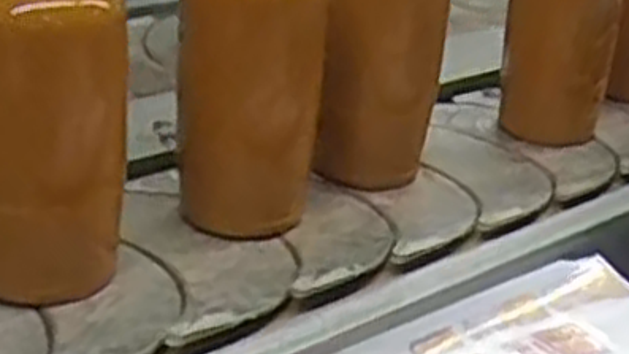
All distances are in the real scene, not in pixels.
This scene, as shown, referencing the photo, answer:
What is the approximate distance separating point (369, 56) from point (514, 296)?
0.601ft

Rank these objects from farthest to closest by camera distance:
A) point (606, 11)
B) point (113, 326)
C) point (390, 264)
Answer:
point (606, 11), point (390, 264), point (113, 326)

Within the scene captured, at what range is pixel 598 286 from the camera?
65.6 cm

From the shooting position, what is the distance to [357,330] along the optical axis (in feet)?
1.814

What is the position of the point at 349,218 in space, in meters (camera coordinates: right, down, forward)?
(0.022, 0.026, 0.702)

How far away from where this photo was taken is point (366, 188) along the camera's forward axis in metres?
0.737

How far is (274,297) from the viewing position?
59.3cm

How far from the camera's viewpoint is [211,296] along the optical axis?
1.945ft

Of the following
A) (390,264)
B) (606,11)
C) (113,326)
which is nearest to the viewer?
(113,326)

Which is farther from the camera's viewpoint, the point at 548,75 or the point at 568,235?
the point at 548,75

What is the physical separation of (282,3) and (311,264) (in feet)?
0.489

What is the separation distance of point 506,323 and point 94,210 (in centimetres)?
23.7

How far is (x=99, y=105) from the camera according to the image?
1.873 ft

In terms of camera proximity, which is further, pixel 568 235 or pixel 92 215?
pixel 568 235

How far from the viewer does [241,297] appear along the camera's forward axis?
1.941 feet

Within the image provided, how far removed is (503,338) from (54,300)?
0.242m

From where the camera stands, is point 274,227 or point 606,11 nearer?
point 274,227

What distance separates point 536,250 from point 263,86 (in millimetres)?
191

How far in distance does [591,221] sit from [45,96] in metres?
0.345

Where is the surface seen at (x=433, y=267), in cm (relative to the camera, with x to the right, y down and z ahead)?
(6.8, 5.2, 63.1)

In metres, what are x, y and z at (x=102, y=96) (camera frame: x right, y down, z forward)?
(-0.108, -0.041, 0.570)

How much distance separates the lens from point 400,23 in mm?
706

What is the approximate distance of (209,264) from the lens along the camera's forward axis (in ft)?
2.087
